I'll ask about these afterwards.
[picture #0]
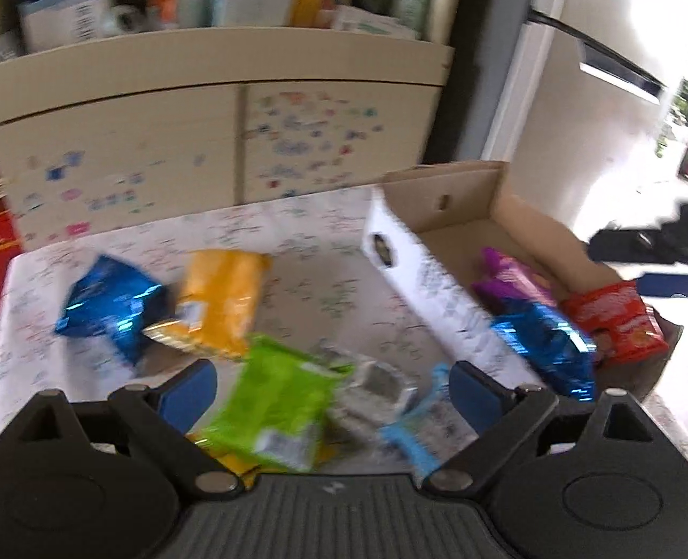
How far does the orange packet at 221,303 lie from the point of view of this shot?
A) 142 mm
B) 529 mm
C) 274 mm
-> C)
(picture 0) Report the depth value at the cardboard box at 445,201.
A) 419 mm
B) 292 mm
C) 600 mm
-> A)
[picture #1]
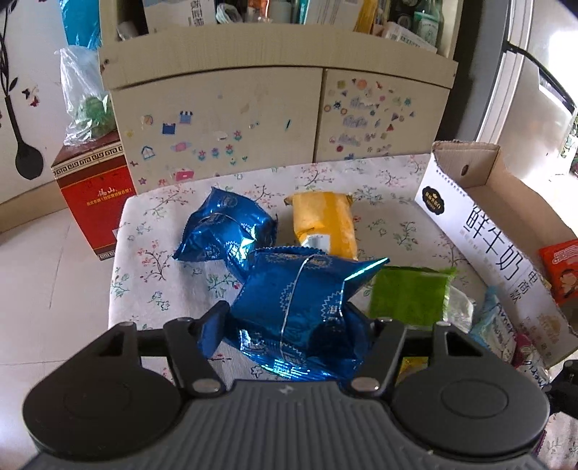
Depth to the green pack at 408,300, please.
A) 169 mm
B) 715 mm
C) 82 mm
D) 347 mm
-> A)
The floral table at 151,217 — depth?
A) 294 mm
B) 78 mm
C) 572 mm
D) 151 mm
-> A)
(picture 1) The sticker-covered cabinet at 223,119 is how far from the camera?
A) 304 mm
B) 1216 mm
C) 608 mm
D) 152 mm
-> A)
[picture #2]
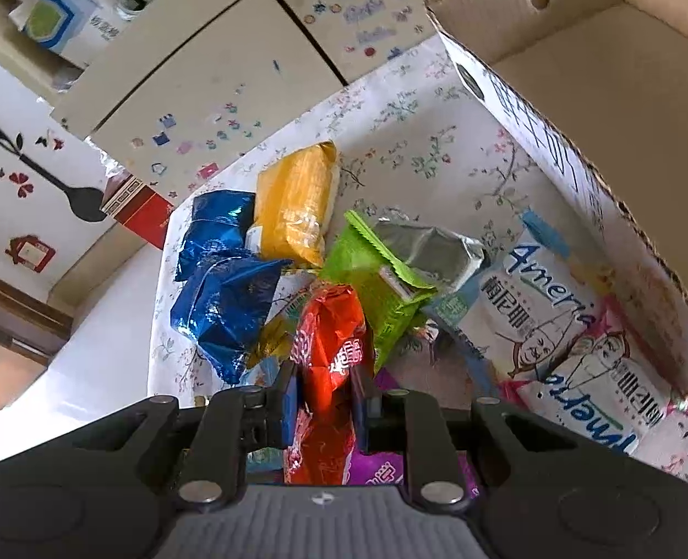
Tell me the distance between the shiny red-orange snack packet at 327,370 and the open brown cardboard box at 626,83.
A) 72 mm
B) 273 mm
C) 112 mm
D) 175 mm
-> B)
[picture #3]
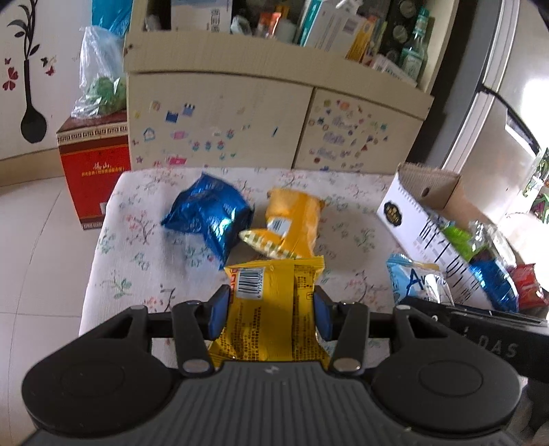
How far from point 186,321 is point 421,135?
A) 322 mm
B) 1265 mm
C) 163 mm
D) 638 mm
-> D)
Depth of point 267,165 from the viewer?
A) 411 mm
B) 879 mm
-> A)
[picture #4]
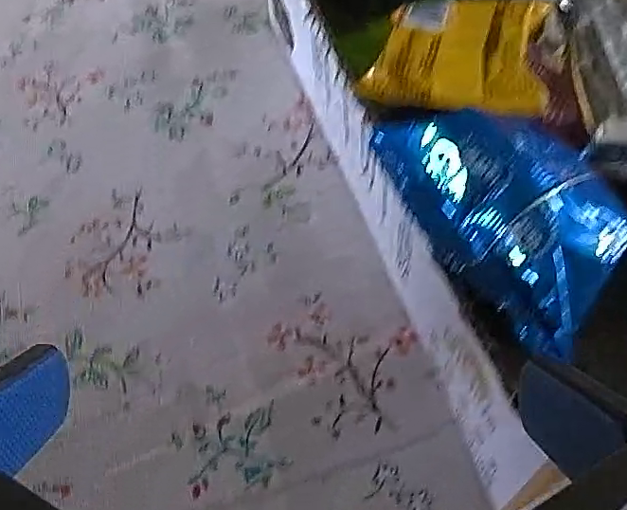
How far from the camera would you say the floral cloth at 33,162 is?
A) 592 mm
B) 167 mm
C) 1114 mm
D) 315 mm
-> D)
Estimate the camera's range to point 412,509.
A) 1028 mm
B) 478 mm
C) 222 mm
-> C)
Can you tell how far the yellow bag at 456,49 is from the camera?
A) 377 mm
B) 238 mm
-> B)
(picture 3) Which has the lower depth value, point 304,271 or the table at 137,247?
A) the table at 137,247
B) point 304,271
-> B)
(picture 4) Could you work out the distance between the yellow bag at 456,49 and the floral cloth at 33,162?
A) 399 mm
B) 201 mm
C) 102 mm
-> B)
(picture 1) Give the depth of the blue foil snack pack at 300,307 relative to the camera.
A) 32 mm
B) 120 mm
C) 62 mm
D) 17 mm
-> B)
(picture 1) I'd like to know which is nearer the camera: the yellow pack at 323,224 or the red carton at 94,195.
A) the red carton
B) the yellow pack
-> B)
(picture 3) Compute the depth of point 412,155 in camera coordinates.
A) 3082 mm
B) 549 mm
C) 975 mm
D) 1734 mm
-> B)
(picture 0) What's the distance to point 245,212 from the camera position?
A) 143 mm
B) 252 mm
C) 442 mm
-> C)
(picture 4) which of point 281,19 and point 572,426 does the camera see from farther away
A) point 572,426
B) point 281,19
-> B)
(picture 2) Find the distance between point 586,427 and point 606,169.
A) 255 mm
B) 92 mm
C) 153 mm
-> C)
